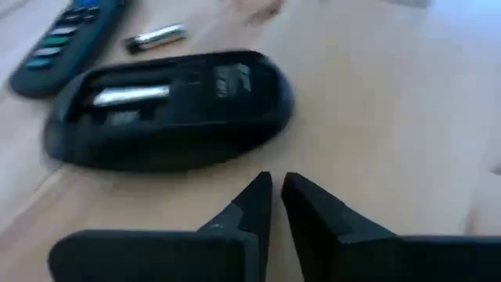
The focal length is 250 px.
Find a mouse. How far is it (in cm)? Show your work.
Position in the image: (168, 106)
Endpoints: (44, 129), (293, 100)
Apparent size = √((293 − 44)² + (129 − 100)²) = 251 px
Real size ≈ 11.3 cm
Distance = focal length × real size ÷ apparent size = 250 × 11.3 ÷ 251 = 11.3 cm
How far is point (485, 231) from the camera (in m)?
0.089
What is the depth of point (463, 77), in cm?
12.5
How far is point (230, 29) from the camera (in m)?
0.173
